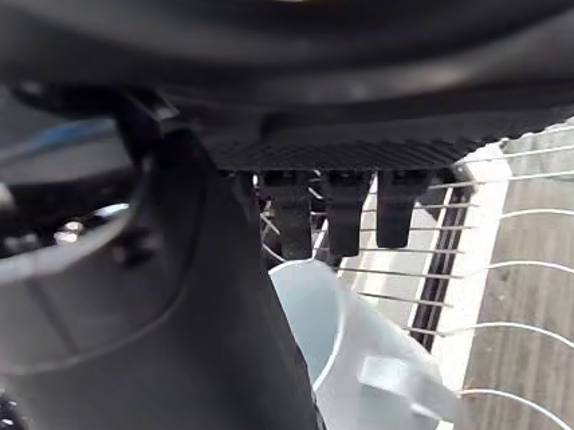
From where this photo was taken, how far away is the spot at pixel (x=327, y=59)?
Around 5.3 cm

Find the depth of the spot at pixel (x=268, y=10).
Around 4.8 cm

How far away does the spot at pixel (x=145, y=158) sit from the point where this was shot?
Around 5.6 cm

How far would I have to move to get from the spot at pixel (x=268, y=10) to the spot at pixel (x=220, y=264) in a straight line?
Around 3.6 cm

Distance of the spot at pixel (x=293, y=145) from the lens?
Around 7.1 cm

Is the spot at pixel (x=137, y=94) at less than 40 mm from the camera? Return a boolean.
False

